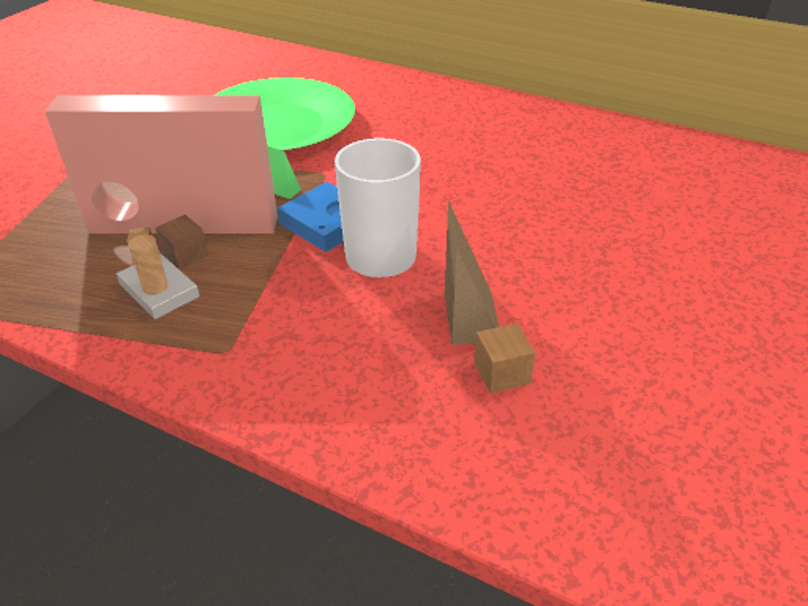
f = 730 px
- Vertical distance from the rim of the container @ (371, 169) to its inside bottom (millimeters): 119
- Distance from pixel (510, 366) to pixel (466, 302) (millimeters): 74
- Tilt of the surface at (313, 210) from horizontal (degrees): 0
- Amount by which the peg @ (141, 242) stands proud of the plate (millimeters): 57
